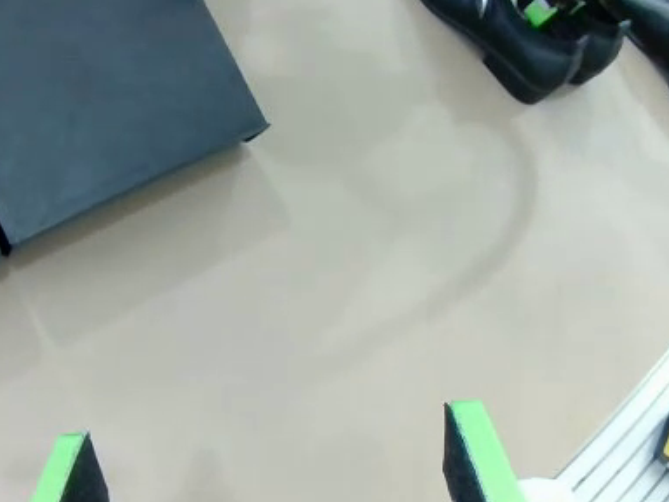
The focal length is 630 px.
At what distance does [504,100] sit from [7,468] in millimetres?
590

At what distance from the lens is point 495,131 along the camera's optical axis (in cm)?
63.9

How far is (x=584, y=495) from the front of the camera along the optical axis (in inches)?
27.08

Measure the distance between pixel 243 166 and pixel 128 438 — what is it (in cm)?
24.3

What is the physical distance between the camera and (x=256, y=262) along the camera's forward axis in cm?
50.5

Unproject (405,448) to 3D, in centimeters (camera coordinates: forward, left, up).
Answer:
(49.3, -5.9, -15.9)

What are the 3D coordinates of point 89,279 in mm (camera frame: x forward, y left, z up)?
(455, 185, -22)

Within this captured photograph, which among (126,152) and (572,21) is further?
(572,21)

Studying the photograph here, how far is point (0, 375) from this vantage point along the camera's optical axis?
0.408 metres

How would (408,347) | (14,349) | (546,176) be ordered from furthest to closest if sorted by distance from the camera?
(546,176)
(408,347)
(14,349)

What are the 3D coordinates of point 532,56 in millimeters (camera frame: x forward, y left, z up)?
(610, -206, 198)

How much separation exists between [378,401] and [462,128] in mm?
290

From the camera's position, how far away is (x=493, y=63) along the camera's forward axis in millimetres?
655

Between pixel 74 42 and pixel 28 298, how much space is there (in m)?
0.195

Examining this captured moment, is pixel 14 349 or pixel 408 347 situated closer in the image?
pixel 14 349

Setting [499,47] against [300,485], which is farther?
[499,47]

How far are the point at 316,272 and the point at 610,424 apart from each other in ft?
1.532

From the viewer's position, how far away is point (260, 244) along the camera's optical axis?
1.676 feet

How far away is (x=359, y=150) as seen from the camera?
57.4cm

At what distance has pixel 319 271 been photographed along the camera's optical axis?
52.0 centimetres

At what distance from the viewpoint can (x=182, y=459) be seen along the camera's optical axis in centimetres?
43.4

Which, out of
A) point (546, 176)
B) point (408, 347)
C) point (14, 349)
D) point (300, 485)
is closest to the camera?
point (14, 349)

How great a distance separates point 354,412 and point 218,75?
0.283m
